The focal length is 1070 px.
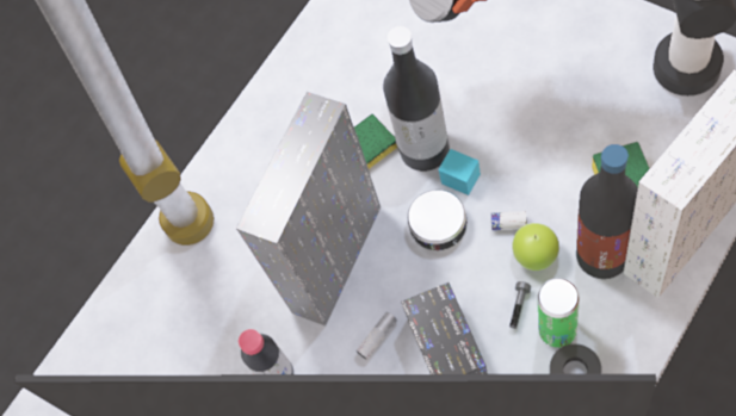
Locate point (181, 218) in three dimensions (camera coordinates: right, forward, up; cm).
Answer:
(-27.0, 156.0, -1.6)

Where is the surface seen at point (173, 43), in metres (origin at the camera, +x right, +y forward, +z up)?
(-0.475, 2.640, 0.402)

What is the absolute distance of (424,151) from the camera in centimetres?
154.5

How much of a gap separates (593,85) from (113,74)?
0.734 meters

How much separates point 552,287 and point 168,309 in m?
0.571

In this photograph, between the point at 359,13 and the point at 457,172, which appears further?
the point at 359,13

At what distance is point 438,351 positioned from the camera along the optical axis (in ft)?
4.602

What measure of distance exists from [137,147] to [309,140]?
234 mm

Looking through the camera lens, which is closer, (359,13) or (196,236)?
(196,236)

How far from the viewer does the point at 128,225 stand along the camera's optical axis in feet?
8.017

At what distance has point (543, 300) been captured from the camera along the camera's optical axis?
1.346m

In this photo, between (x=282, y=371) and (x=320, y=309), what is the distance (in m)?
0.099

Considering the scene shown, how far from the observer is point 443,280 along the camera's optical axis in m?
1.522

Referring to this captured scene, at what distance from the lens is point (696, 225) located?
134.5 centimetres

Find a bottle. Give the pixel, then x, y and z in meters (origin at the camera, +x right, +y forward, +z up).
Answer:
(414, 105), at (0.062, 1.430, 0.137)

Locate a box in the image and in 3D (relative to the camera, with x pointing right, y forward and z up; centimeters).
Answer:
[311, 209], at (-6.9, 132.1, -0.2)

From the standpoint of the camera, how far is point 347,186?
1.417m

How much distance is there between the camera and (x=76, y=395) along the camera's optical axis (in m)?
1.069
